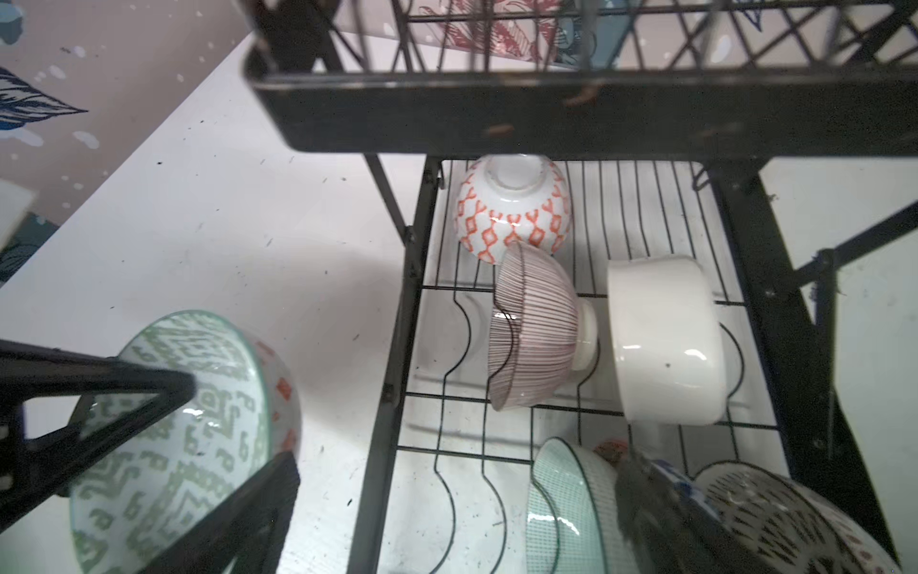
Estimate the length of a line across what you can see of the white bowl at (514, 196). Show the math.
Physical size ≈ 10.1 cm
Edges: (455, 216), (569, 195)
Size in the image = √((569 - 455)² + (216 - 195)²) = 116 px
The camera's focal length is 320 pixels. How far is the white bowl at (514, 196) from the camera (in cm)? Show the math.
Distance from the camera = focal length × physical size / size in the image = 320 × 10.1 / 116 = 27.9 cm
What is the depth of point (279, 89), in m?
0.07
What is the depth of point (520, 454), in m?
0.26
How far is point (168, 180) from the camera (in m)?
0.42
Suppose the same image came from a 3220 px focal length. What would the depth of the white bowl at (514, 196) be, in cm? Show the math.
Distance from the camera = focal length × physical size / size in the image = 3220 × 10.1 / 116 = 280.4 cm
